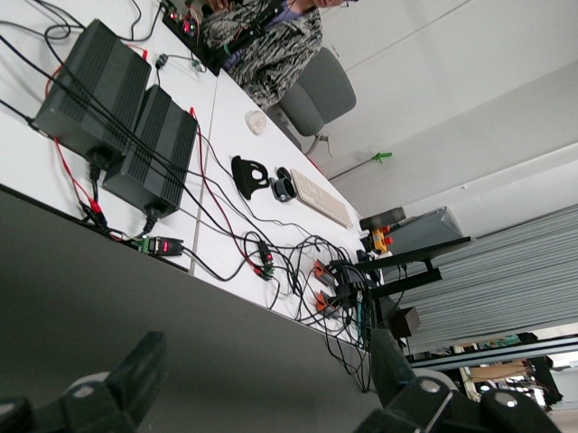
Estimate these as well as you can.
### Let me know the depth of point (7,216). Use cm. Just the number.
43.1

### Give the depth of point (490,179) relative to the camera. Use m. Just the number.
2.210

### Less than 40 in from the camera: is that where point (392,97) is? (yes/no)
No

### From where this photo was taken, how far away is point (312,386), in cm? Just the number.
85.8

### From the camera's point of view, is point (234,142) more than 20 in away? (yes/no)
Yes

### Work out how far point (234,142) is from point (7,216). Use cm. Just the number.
60.3

